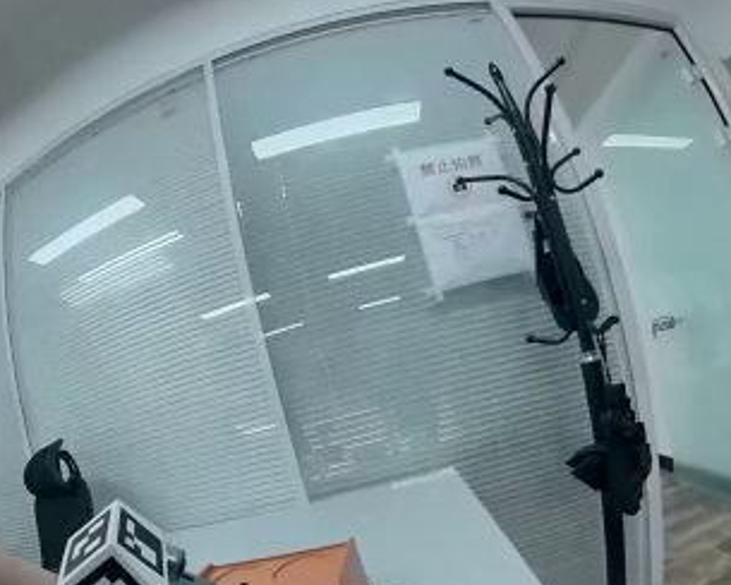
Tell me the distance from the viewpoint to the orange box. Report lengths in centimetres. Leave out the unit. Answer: 37.5
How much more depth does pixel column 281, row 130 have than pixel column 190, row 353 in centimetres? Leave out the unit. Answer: 17.3
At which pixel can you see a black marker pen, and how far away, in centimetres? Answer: Not found
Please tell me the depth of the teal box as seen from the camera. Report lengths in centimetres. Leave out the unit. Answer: No teal box in view
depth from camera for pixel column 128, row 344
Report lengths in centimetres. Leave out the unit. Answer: 112.2
